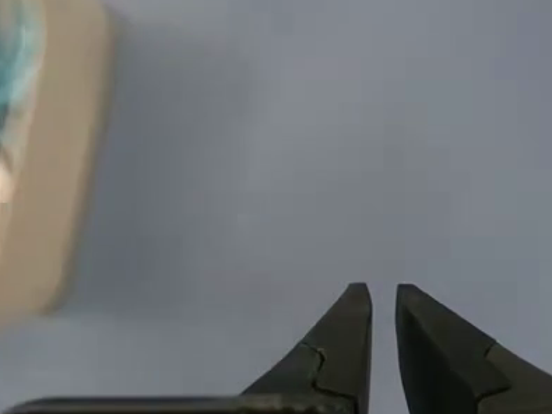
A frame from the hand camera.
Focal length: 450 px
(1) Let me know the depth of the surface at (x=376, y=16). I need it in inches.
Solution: That's 9.2 in.
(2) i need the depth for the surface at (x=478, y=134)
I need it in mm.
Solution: It's 216 mm away.
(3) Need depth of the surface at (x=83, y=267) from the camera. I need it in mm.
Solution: Roughly 262 mm.
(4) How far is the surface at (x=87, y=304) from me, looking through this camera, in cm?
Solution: Its depth is about 26.0 cm.
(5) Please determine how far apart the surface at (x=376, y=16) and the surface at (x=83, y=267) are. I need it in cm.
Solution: Best guess: 20.7 cm.
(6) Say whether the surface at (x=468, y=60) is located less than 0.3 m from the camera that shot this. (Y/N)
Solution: Y
